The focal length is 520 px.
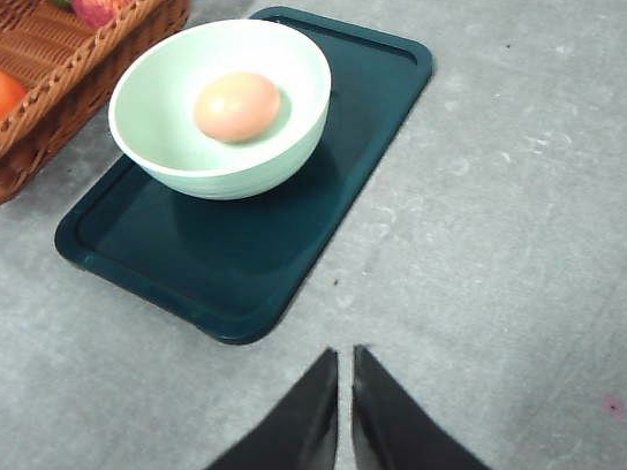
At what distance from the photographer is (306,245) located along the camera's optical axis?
1.051 feet

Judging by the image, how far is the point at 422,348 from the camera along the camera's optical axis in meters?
0.282

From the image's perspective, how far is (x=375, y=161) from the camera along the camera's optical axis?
1.144ft

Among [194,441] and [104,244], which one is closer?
[194,441]

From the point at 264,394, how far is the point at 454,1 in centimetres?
35.2

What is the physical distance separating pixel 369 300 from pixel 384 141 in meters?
0.116

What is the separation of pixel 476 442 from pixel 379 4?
1.170ft

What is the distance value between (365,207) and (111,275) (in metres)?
0.161

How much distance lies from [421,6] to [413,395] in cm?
32.5

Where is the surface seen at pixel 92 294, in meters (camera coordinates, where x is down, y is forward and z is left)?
(0.036, 0.326, 0.134)

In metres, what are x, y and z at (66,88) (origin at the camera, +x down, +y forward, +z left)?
(-0.093, 0.344, 0.157)

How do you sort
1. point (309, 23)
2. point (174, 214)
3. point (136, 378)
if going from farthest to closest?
point (309, 23) → point (174, 214) → point (136, 378)

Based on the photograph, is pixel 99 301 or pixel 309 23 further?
pixel 309 23

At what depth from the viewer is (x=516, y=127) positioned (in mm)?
355

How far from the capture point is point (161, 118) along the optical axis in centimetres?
34.9

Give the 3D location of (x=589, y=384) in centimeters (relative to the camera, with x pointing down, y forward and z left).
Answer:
(7.7, 26.0, -14.1)

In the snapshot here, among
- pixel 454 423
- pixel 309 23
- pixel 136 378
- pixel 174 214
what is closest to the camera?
pixel 454 423

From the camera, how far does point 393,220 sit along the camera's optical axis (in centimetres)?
32.7

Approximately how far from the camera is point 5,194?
0.365 m

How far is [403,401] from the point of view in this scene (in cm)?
9.5

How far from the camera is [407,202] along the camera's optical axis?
0.334m

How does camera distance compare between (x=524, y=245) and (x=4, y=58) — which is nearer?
(x=524, y=245)

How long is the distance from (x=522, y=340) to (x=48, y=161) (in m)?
0.342
